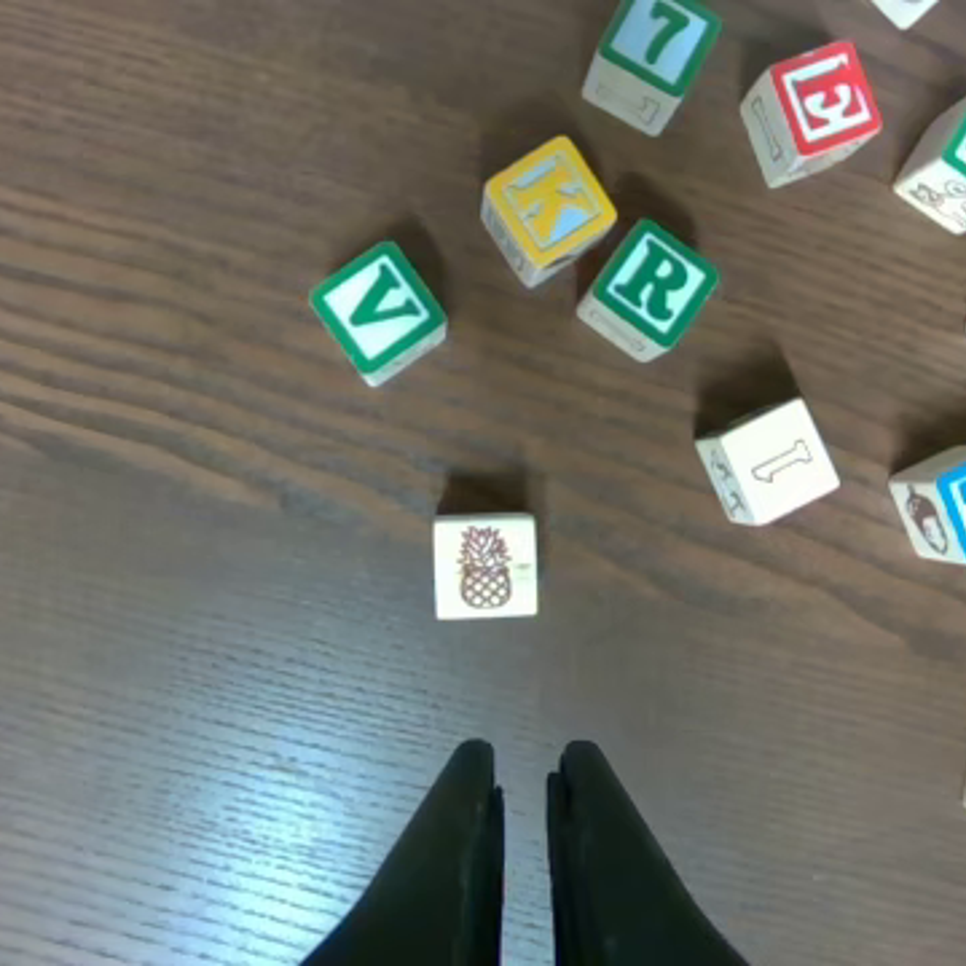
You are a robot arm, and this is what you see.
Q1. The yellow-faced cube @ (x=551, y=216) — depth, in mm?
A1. 258

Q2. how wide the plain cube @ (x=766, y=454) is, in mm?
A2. 35

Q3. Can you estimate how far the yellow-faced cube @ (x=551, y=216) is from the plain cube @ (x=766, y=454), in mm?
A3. 97

